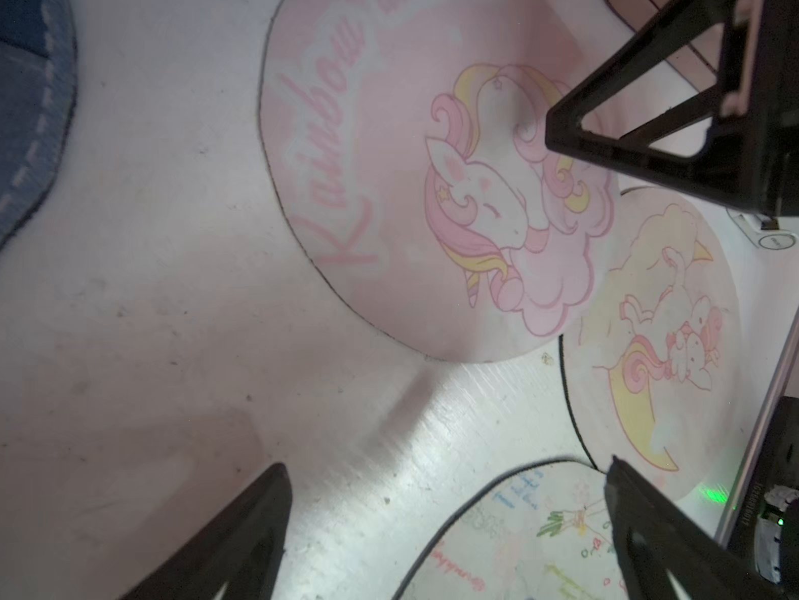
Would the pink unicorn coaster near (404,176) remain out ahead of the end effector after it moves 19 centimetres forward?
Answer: no
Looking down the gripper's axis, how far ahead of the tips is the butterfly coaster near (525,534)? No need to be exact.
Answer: about 3 centimetres
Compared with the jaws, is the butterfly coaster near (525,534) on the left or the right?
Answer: right
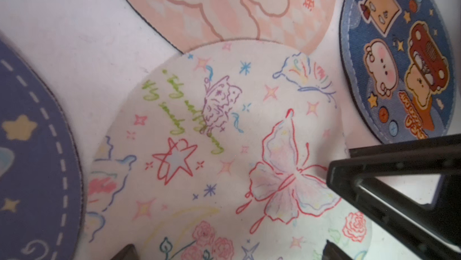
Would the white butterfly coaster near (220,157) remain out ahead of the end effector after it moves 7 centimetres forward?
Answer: no
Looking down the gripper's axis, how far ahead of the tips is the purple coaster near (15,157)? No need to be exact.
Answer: about 1 centimetre
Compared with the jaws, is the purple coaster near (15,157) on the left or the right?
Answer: left
